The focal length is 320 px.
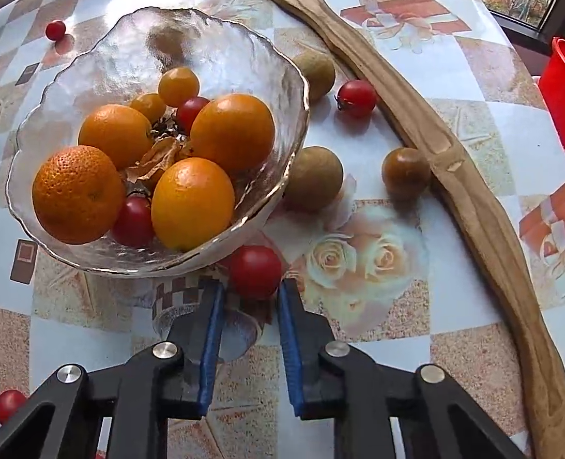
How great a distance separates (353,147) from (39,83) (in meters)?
0.24

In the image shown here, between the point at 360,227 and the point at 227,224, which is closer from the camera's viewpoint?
the point at 227,224

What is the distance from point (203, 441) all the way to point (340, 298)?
0.281 ft

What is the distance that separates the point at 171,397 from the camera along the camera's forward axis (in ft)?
0.22

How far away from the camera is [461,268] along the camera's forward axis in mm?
131

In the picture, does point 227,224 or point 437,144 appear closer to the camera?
point 227,224

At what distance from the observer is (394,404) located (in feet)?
0.23

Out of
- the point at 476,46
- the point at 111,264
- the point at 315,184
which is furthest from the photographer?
the point at 476,46

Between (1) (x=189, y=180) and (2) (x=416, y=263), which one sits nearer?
(1) (x=189, y=180)

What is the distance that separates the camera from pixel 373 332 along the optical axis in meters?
0.12

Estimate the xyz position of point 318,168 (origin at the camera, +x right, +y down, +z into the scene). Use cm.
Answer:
(1.5, -2.4, 12.4)

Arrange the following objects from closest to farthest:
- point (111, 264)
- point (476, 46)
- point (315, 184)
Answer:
point (111, 264) → point (315, 184) → point (476, 46)

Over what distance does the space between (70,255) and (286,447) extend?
4.48 inches

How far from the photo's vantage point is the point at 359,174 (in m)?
0.15

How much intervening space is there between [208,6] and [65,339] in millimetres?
239

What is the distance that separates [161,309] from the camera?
0.423 feet

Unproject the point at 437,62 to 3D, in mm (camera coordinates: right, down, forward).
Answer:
(103, -104, 167)

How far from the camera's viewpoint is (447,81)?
0.16 metres

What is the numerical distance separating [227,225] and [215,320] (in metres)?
0.04

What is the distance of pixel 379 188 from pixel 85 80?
0.15 m

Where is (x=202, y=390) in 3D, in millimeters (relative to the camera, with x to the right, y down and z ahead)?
(-19, 40, 70)

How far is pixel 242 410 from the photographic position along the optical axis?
0.12 m

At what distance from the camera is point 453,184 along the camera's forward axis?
0.432 feet
